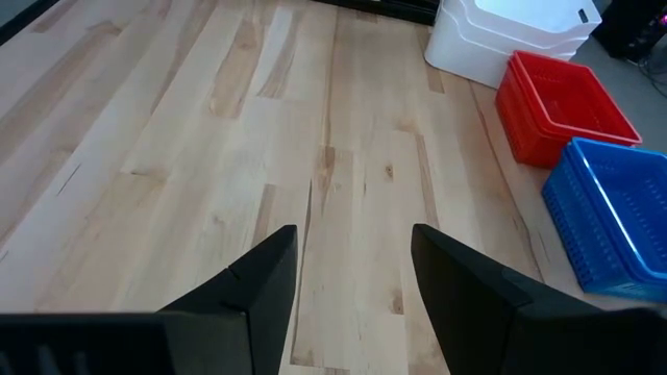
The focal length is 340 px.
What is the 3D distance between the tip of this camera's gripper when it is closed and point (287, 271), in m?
0.031

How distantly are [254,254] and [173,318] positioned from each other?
0.149 ft

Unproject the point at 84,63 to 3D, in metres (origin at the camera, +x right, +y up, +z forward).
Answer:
(-0.281, 0.138, 0.381)

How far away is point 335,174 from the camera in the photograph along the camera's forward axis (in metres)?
0.346

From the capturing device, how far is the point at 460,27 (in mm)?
455

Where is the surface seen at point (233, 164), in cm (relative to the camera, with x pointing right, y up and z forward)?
(-9.5, 2.0, 33.0)

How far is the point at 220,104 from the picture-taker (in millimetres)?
380

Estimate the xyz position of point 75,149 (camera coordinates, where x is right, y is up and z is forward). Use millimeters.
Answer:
(-234, 32, 307)

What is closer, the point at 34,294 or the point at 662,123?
the point at 34,294

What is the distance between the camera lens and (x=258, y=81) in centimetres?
41.8

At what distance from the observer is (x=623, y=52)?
266.7cm

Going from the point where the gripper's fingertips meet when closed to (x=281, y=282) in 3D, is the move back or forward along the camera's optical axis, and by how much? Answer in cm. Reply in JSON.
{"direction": "back", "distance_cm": 2.8}

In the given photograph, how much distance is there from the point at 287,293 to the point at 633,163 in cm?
45.0

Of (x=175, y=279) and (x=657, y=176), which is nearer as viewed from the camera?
(x=175, y=279)

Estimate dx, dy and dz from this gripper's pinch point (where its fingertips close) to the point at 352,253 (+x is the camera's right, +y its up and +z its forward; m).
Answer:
(0.008, -0.041, 0.183)

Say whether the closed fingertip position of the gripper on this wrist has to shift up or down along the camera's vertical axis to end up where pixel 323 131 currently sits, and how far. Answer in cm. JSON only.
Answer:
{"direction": "up", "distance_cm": 7.8}

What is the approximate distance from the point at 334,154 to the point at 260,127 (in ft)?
0.281

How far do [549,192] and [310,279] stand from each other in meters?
0.288

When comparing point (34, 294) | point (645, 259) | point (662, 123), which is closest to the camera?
point (34, 294)

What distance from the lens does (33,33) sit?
39.6 centimetres

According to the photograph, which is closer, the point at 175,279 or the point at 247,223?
the point at 175,279

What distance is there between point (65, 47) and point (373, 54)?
15.53 inches

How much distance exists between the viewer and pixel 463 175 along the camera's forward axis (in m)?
0.381

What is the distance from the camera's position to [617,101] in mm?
2208

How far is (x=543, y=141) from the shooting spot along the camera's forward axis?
15.22 inches

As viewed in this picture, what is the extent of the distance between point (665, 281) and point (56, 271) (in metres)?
0.456

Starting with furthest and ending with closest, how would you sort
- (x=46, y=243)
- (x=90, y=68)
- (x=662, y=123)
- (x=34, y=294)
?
(x=662, y=123) → (x=90, y=68) → (x=46, y=243) → (x=34, y=294)
